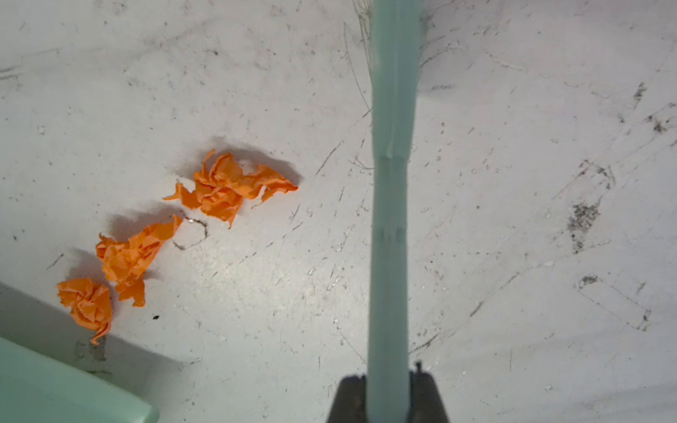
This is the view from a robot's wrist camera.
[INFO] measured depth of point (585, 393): 26.6 centimeters
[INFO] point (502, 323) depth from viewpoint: 25.3 centimeters
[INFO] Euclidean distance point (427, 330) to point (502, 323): 4.3 centimeters
